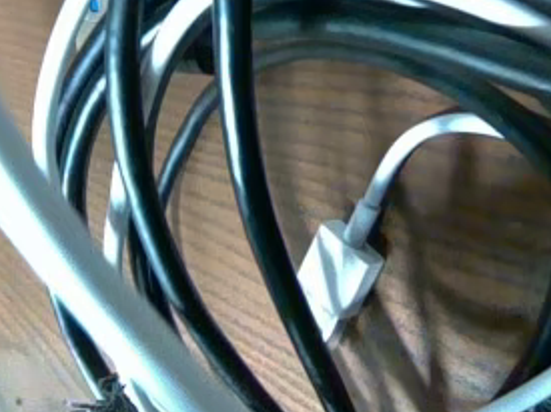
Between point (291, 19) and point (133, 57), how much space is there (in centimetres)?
2.4

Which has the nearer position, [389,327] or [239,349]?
[389,327]

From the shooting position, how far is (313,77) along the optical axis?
0.416 feet

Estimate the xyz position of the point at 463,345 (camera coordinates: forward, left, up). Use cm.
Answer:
(10.6, -3.2, -2.3)

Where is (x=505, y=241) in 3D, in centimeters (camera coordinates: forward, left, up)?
(9.7, -3.5, -0.5)

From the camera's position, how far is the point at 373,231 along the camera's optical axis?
11.9cm

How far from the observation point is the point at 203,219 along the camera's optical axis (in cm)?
16.7

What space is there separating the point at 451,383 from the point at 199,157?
3.36 inches

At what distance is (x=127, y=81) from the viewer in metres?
0.095

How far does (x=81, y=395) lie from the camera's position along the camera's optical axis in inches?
10.02

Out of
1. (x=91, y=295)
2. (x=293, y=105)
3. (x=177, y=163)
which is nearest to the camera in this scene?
(x=91, y=295)

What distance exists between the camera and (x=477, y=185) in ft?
0.328

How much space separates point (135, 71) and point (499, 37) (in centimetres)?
5.1

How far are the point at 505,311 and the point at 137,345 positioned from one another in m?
0.068

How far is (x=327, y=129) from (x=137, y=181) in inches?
1.66

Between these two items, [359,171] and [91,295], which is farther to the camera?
[359,171]

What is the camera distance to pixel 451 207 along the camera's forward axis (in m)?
0.105

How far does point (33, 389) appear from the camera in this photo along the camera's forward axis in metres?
0.302

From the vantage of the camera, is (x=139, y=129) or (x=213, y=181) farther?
(x=213, y=181)

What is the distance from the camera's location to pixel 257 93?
14.2 centimetres

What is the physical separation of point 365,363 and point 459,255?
3.4 centimetres

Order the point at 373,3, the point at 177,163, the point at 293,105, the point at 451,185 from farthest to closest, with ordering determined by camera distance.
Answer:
the point at 177,163 > the point at 293,105 > the point at 451,185 > the point at 373,3

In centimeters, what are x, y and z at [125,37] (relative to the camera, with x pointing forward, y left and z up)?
(9.3, 2.1, 2.4)
